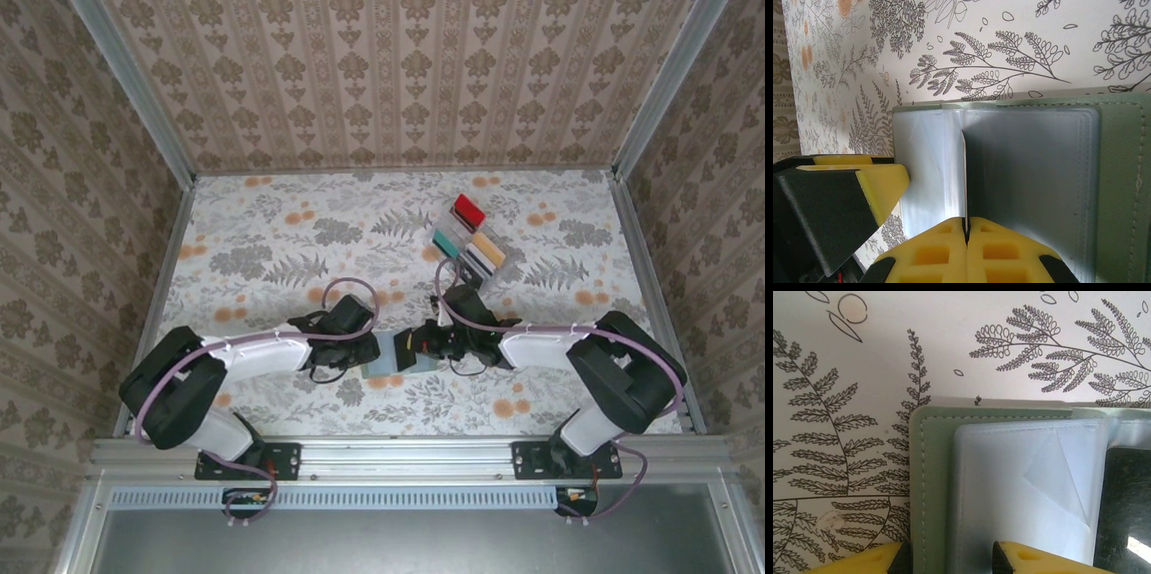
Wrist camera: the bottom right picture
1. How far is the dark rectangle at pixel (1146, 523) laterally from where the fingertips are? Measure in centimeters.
right 8.2
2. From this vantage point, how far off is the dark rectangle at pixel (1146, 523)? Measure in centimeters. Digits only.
12.1
